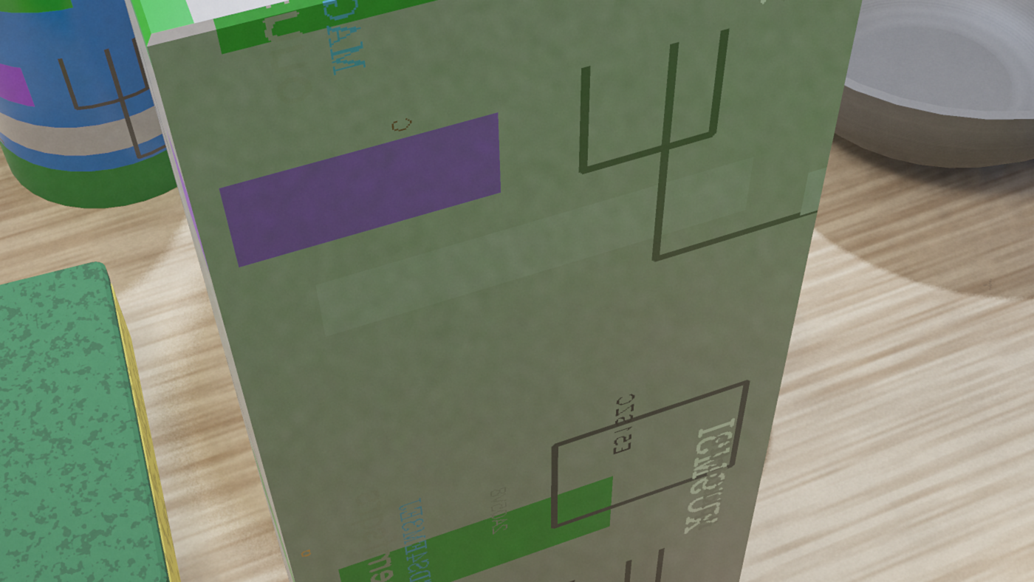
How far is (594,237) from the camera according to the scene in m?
0.190

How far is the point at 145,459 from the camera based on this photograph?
1.038ft

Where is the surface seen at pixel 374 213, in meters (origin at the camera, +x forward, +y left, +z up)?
(0.171, 0.017, 0.009)

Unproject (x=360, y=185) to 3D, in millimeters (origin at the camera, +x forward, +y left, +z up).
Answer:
(166, 19, 13)

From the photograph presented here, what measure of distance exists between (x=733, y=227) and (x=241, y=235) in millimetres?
72

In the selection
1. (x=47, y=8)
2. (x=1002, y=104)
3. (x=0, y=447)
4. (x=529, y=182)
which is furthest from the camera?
(x=1002, y=104)

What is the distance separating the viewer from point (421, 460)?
8.38 inches

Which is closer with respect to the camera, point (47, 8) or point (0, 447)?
point (0, 447)

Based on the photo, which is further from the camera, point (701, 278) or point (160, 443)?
point (160, 443)

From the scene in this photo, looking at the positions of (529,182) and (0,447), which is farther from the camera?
(0,447)

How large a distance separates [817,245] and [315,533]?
0.211m

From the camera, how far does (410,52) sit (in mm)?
155

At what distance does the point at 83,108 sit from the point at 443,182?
9.04 inches

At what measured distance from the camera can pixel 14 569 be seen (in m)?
0.290

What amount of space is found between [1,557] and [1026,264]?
269mm

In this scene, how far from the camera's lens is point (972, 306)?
14.62 inches

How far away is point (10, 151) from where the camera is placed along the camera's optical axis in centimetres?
39.5

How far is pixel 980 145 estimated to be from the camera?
0.361 metres

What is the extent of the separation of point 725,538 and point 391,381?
0.331ft

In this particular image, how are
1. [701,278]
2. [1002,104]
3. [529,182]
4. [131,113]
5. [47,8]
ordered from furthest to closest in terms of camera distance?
[1002,104] > [131,113] > [47,8] > [701,278] > [529,182]

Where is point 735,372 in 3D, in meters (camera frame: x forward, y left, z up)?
(0.228, -0.036, -0.013)

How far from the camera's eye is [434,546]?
233 mm

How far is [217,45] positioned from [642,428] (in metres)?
0.110
